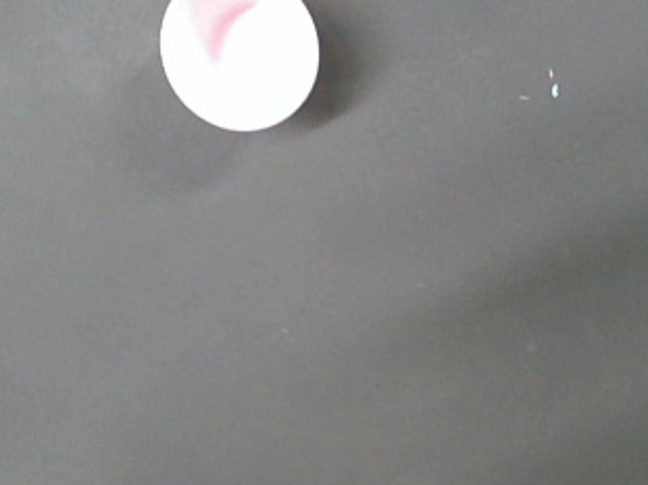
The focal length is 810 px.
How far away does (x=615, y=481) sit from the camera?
549 millimetres

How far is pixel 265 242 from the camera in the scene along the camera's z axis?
1.691ft

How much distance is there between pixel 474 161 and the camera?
501 mm

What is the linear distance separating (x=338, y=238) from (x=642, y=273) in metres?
0.200

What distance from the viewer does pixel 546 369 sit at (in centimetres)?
53.1

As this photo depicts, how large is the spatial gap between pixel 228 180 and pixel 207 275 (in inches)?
2.46

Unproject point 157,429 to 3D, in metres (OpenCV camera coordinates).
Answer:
(-0.112, 0.127, 0.546)

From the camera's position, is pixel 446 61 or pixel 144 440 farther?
pixel 144 440

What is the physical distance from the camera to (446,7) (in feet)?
1.583

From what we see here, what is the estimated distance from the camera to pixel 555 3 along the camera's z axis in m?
0.480

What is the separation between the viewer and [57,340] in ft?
1.748

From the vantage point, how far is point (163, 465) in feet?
1.809

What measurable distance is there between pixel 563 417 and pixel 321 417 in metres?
0.167

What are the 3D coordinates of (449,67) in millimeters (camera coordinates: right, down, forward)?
(75, -103, 490)

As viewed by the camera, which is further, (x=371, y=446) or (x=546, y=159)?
(x=371, y=446)

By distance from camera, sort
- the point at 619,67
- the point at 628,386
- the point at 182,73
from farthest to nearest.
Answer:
the point at 628,386 → the point at 619,67 → the point at 182,73

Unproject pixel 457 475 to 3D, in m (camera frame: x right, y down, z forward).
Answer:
(0.094, 0.164, 0.550)

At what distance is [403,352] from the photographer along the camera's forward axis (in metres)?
0.530

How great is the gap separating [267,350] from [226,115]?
17.3 cm

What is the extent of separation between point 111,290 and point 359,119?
0.620 feet

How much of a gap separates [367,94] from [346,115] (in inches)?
0.68

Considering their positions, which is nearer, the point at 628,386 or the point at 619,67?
the point at 619,67

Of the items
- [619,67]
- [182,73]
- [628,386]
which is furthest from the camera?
[628,386]
